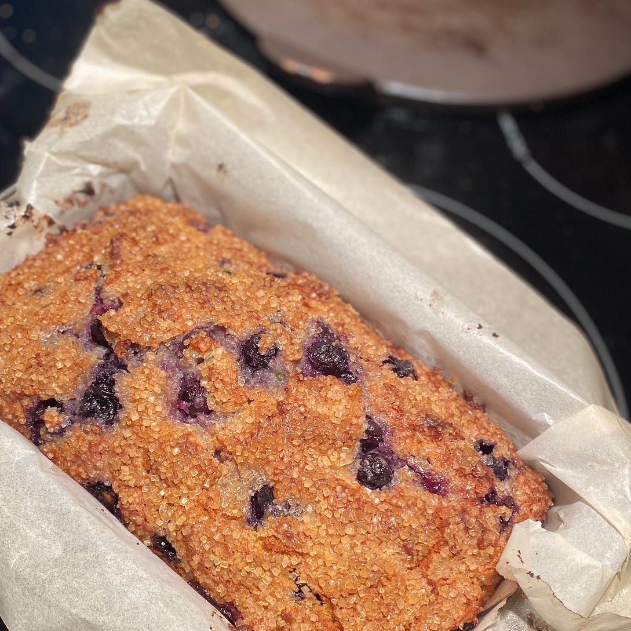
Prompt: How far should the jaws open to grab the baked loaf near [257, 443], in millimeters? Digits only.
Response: 108

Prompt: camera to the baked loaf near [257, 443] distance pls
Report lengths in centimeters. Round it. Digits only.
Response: 45

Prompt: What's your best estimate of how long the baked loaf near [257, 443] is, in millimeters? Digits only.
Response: 200

